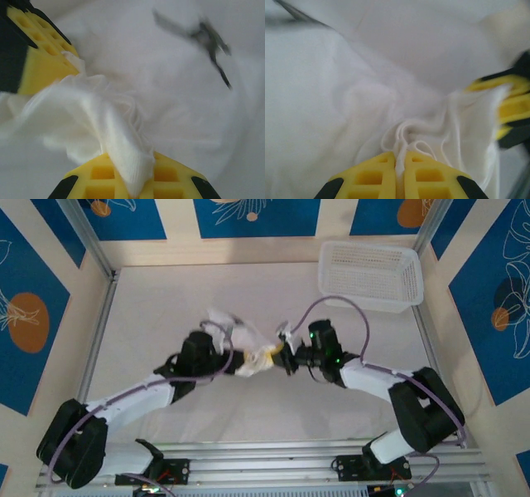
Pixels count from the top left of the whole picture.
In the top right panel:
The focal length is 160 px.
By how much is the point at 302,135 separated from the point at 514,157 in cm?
45.1

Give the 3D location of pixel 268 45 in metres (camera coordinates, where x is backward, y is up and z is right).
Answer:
(-0.182, 0.061, -0.145)

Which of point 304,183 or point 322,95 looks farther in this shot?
point 322,95

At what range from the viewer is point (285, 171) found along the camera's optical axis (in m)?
0.153

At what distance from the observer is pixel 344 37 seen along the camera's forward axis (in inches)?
9.46

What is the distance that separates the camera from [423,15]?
0.377 m

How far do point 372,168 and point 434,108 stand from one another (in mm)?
234

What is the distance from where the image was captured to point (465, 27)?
482mm

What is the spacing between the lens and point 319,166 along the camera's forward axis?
0.169 m

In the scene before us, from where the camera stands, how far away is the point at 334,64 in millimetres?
218

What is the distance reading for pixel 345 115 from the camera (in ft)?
0.665

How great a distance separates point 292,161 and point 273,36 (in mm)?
143

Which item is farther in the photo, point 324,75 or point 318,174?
point 324,75

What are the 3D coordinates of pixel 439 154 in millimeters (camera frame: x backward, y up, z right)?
(-105, -36, 27)

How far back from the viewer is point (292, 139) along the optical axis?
0.540ft

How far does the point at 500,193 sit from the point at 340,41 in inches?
15.68

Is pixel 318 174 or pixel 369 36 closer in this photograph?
pixel 318 174

